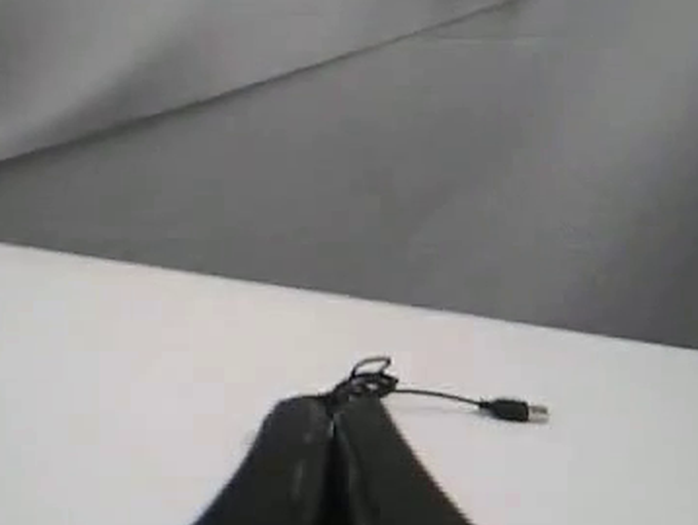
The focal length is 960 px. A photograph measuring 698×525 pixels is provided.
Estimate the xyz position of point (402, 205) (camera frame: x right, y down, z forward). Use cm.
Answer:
(5.6, -5.9, 100.8)

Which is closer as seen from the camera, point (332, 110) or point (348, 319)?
point (348, 319)

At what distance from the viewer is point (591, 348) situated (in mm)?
641

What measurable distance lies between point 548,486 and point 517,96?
0.53m

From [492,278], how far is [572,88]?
21.2cm

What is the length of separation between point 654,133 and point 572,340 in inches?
14.05

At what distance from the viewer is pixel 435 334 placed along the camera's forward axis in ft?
2.10

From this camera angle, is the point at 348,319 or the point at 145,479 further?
the point at 348,319

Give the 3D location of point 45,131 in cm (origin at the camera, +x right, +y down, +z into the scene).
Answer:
(-32.7, -14.1, 102.6)

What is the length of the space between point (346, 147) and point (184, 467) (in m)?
0.57

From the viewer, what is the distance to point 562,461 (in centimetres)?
51.2

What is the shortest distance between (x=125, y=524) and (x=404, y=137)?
0.62 meters

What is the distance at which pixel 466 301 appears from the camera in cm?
102.9

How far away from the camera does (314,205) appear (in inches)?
40.50

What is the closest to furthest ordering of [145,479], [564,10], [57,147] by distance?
[145,479], [564,10], [57,147]

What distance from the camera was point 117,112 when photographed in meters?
1.01

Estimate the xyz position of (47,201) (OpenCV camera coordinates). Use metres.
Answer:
(-0.346, -0.070, 1.095)

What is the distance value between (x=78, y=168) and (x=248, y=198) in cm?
19.9

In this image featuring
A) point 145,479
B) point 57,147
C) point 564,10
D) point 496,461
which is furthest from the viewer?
point 57,147

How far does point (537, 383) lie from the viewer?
0.59 metres

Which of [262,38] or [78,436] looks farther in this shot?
[262,38]

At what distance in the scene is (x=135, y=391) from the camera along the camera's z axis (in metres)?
0.54

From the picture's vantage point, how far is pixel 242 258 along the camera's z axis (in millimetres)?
1070
